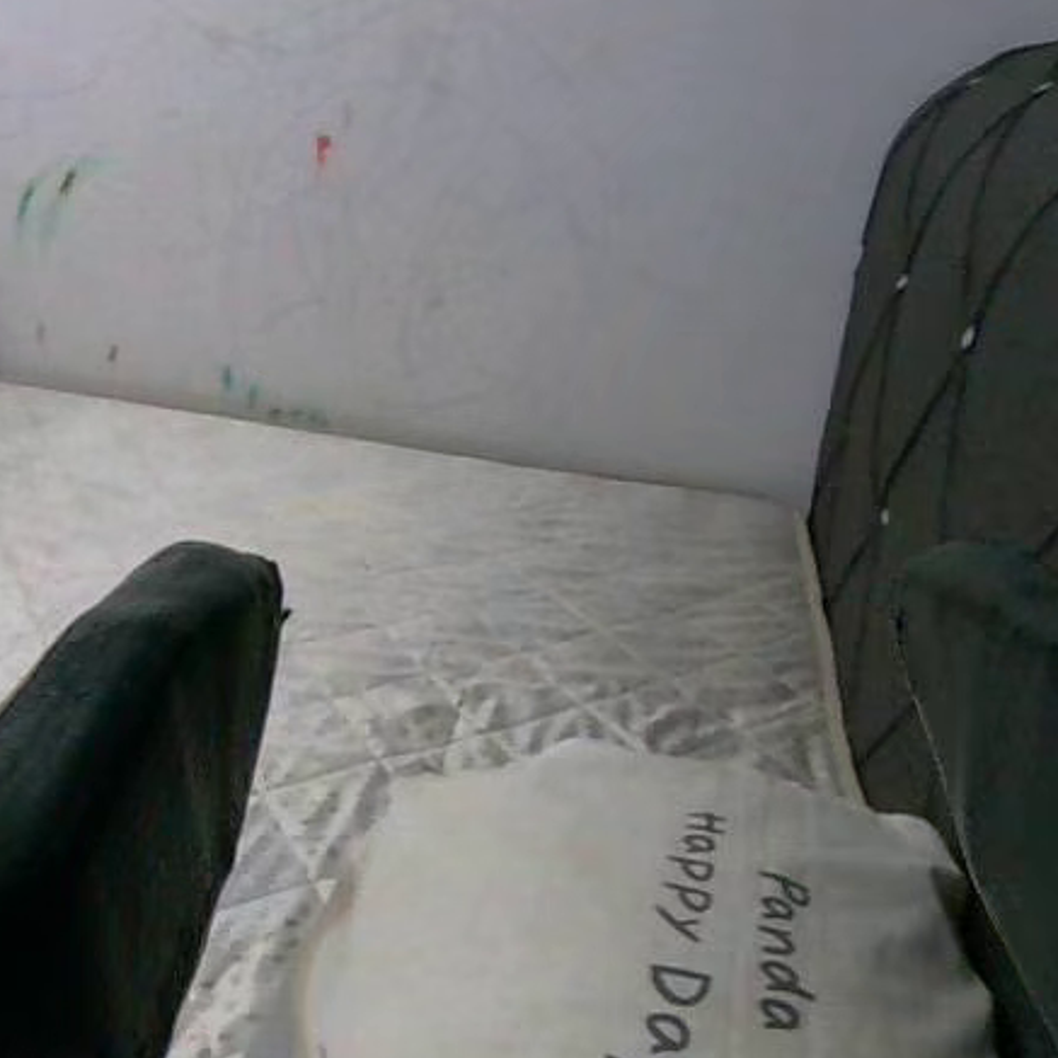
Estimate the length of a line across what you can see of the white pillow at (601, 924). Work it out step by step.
True size: about 28.4 cm
Opposite edges: (328, 924), (950, 924)
Size in the image = 950 - 328 = 622 px
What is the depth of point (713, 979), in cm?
38.2
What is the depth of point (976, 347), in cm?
63.4
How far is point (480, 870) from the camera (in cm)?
43.8
